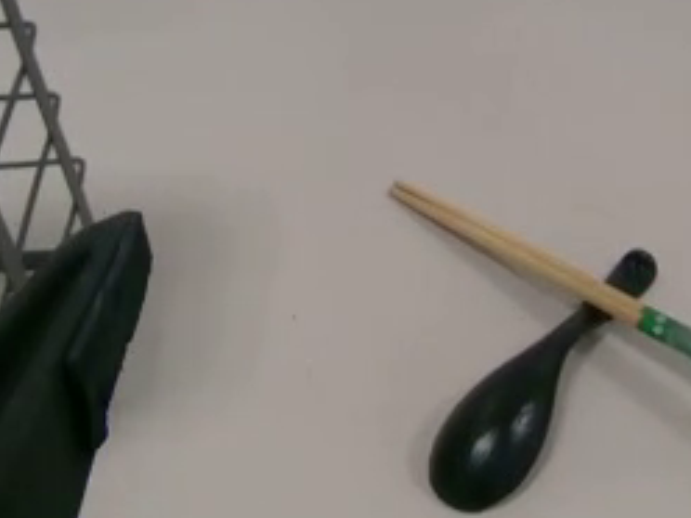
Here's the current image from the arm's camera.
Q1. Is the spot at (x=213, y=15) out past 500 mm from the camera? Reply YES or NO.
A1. YES

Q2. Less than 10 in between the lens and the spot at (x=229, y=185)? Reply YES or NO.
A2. NO

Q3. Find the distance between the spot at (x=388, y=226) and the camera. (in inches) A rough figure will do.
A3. 19

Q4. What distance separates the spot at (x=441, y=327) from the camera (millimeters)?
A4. 419

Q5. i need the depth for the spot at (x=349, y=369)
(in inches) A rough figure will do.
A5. 16

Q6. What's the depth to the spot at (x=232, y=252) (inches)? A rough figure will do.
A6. 19

